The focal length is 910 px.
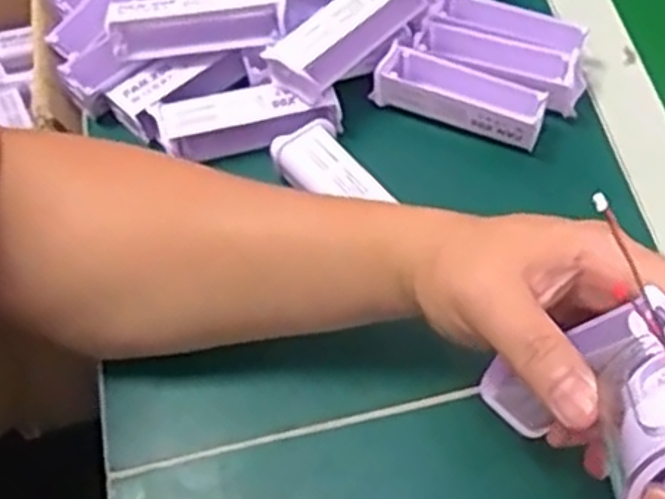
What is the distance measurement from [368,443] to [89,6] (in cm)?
31.1

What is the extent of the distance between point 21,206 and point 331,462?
187 mm

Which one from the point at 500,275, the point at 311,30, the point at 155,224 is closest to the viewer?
the point at 500,275

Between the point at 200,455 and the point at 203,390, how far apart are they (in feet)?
0.109

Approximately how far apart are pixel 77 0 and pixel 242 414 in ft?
0.921

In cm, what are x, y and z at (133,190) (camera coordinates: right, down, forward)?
(-9.0, -2.7, 44.2)

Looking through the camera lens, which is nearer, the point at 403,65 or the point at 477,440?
the point at 477,440

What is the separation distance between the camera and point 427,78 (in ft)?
1.756

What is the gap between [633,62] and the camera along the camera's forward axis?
55.6 centimetres

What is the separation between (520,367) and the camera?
33.4 cm

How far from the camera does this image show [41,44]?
559mm

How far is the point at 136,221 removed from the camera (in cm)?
43.2

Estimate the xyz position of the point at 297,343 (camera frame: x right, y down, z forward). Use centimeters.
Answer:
(-1.6, 4.9, 47.9)

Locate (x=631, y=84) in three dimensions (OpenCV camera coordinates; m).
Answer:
(0.188, -0.104, 0.552)

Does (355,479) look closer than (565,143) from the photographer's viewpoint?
Yes

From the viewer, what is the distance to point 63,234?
0.436 meters

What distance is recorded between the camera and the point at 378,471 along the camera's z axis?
1.441ft

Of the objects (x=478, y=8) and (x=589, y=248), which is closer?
(x=589, y=248)

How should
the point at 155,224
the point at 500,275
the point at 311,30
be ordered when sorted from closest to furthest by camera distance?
the point at 500,275 → the point at 155,224 → the point at 311,30

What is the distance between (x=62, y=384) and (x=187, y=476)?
212 mm

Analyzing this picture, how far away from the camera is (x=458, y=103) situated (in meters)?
0.520

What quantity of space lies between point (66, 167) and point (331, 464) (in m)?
0.188

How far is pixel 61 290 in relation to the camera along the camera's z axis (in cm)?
43.2
